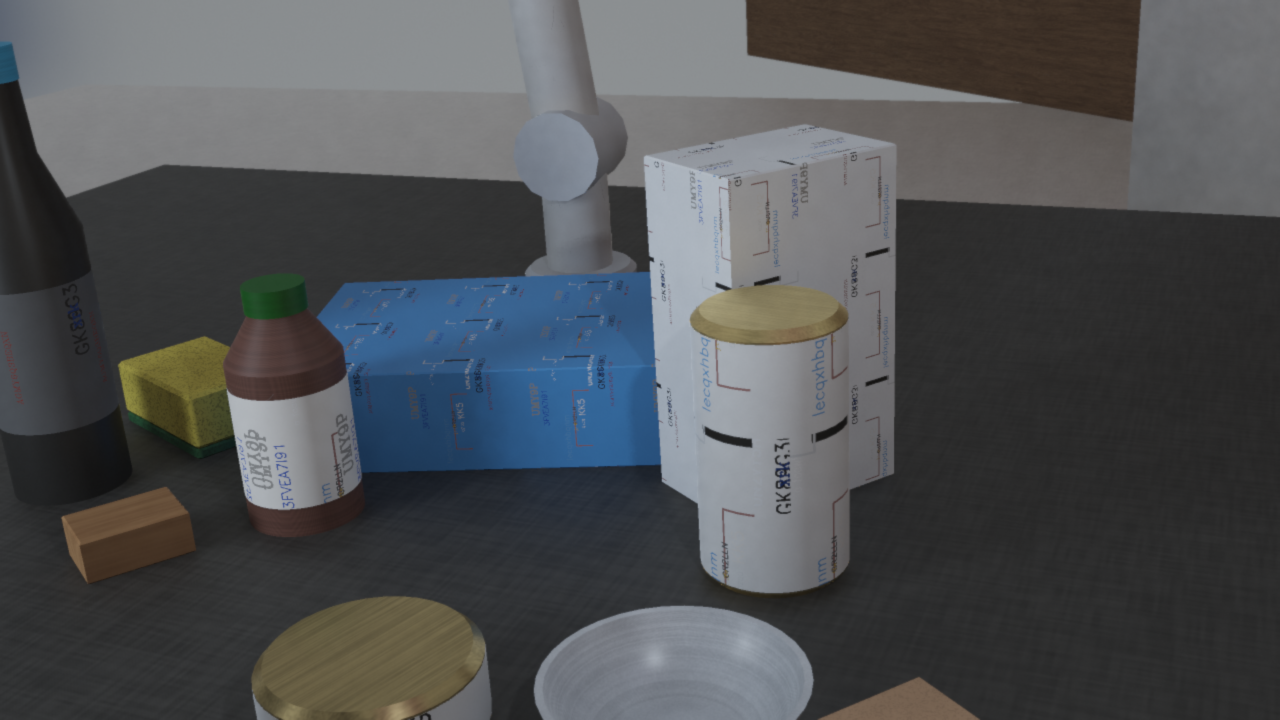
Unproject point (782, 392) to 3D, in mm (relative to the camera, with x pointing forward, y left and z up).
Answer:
(564, -57, -13)

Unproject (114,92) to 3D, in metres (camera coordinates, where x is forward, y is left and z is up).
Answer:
(6.146, 2.294, 1.168)

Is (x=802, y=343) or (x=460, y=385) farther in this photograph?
(x=460, y=385)

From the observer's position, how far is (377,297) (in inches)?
33.29

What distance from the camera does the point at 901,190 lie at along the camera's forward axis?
379.6 cm

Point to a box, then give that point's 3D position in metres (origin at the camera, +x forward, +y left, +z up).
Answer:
[500,372], at (0.720, 0.071, -0.006)

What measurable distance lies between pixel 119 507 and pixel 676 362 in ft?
0.903

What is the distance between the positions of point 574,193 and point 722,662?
0.443 metres

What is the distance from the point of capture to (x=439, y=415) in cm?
73.0

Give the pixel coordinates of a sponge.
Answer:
[182,396]

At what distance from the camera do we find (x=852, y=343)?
667mm

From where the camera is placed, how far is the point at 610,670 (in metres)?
0.532

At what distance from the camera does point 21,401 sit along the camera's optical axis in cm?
71.0

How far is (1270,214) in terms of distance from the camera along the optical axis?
1482 millimetres

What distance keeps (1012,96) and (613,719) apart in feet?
15.181

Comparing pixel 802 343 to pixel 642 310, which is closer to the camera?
pixel 802 343

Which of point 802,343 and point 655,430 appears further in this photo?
point 655,430

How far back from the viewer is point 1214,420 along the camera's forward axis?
747 millimetres

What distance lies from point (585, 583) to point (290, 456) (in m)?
0.157
